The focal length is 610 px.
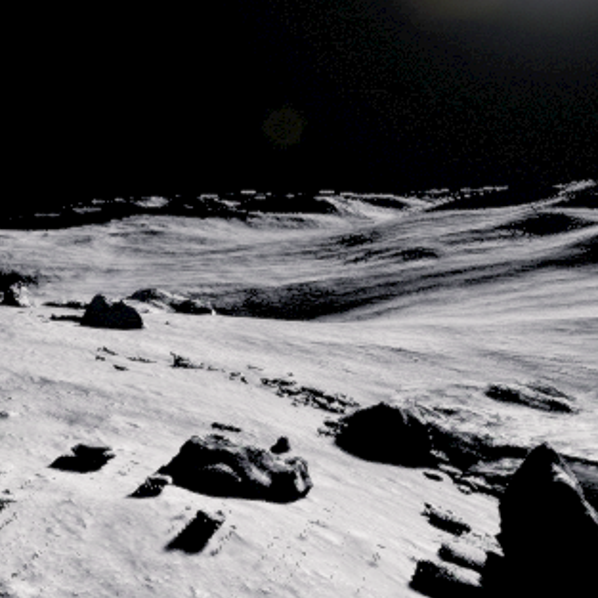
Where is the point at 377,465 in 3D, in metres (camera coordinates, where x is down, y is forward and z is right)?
(5.60, 23.09, 2.50)

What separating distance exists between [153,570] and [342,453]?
1450cm

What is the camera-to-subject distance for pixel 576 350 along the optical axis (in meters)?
63.2

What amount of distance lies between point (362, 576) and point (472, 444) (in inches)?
685

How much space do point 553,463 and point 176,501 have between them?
23.2ft

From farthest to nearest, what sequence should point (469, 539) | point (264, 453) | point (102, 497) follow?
point (264, 453) → point (469, 539) → point (102, 497)

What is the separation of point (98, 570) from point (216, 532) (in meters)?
2.36

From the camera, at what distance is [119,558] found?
381 inches

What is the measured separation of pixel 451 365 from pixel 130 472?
4304cm

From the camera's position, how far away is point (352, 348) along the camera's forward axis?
57898 mm

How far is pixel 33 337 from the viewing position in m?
38.8

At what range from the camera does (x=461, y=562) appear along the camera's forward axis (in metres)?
12.7

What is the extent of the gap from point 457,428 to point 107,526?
2104 centimetres

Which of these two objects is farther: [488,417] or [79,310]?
[79,310]

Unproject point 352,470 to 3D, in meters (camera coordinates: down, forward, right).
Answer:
(5.22, 20.69, 1.48)

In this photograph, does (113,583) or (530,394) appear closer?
(113,583)

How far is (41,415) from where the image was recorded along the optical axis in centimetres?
2092

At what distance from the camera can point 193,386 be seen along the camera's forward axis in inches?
1230

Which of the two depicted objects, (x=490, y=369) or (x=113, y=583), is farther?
(x=490, y=369)

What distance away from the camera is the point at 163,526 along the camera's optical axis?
35.6 ft

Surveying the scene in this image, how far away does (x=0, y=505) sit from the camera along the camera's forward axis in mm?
10828

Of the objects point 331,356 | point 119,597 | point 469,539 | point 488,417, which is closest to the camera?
point 119,597

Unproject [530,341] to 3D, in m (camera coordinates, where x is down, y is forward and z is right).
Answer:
(3.73, 68.00, 22.95)
